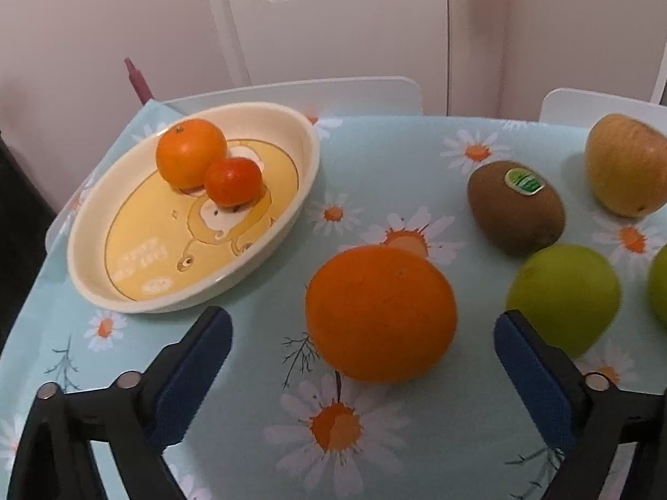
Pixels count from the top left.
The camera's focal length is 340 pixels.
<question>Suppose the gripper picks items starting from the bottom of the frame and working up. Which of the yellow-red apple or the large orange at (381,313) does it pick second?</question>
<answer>the yellow-red apple</answer>
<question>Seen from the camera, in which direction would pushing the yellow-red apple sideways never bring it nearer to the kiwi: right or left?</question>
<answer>right</answer>
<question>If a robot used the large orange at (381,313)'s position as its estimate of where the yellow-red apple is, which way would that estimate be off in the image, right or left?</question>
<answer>left</answer>
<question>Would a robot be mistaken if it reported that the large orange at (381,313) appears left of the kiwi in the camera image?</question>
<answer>no</answer>
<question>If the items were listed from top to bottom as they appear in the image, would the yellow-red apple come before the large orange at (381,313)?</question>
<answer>yes</answer>
